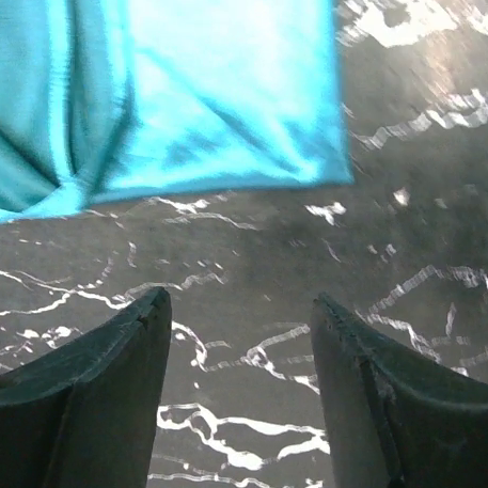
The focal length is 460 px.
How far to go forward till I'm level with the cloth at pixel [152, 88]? 0.102 meters
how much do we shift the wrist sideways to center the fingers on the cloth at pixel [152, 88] 0.039 meters to the left
